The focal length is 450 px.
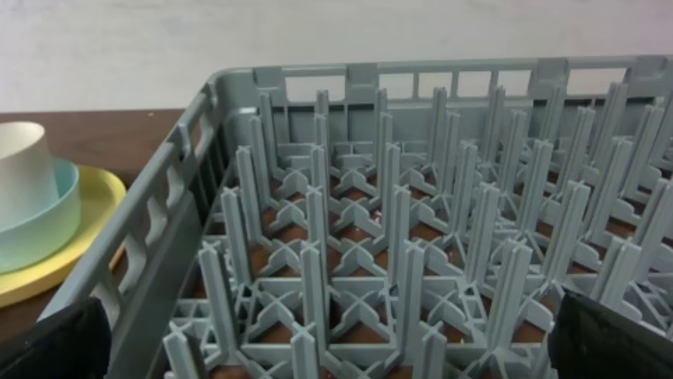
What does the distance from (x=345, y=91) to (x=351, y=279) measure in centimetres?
22.0

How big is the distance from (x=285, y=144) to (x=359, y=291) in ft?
0.669

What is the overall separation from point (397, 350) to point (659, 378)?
0.213 meters

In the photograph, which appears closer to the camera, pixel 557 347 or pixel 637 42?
pixel 557 347

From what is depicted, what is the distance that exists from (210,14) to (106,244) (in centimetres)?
41.4

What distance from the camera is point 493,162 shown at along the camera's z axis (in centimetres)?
44.0

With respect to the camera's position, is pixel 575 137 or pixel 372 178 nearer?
pixel 575 137

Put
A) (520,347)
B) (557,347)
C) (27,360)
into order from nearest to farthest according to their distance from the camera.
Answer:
(27,360) → (557,347) → (520,347)

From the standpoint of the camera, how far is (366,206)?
396mm

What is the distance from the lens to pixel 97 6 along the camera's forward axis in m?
0.555

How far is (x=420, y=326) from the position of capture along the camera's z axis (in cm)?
25.9

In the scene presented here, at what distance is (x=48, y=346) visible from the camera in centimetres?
7.4

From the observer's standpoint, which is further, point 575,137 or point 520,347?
point 575,137

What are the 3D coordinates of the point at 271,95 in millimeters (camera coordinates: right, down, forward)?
(-67, -96, 461)

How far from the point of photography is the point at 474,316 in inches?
11.67

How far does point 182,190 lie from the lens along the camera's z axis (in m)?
0.334

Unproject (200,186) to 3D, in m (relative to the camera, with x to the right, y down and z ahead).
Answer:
(-0.113, -0.002, 0.373)

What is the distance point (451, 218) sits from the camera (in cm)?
36.2

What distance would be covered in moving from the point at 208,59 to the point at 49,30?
0.213m

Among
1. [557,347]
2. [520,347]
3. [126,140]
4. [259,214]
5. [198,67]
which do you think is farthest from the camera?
[198,67]

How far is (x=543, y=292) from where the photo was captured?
0.307 m

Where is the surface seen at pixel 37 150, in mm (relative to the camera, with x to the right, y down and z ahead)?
(-233, -30, 342)

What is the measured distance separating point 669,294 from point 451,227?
0.480 ft
